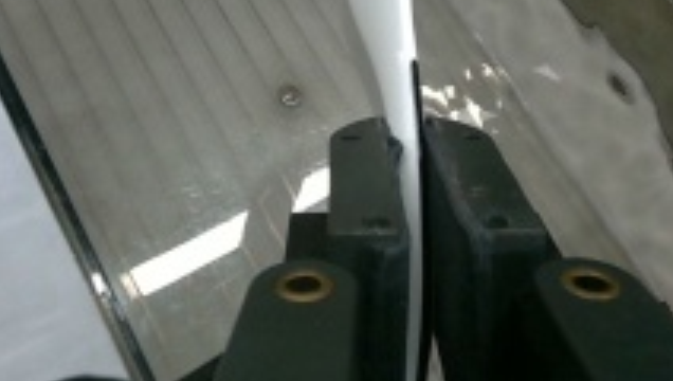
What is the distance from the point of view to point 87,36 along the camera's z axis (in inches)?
8.33

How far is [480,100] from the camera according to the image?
0.234 meters

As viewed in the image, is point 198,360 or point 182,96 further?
point 182,96

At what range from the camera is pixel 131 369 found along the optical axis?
0.183 m

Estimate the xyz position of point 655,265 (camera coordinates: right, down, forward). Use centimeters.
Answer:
(10.0, 2.3, 21.7)

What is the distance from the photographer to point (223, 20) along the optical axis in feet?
0.737

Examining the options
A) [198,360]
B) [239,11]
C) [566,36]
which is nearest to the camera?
[198,360]

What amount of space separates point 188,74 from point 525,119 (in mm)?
113

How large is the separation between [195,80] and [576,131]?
123 millimetres

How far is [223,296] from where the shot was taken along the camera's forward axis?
0.194 meters

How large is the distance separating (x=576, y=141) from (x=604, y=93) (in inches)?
0.96

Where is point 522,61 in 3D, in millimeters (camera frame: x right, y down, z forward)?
(63, -44, 229)

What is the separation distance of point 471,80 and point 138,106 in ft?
0.364

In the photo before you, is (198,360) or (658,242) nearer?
(198,360)

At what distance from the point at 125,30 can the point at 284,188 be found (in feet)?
0.236

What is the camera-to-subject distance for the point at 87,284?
189 mm

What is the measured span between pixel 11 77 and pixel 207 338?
0.096m

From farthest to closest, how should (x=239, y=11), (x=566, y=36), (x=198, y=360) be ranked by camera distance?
(x=239, y=11)
(x=566, y=36)
(x=198, y=360)

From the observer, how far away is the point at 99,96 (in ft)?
0.674

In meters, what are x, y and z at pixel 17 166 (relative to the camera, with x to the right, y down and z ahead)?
(-0.090, -0.007, 0.196)

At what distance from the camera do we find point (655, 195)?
8.02 inches

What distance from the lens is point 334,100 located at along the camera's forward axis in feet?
0.731

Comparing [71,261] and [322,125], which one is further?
[322,125]
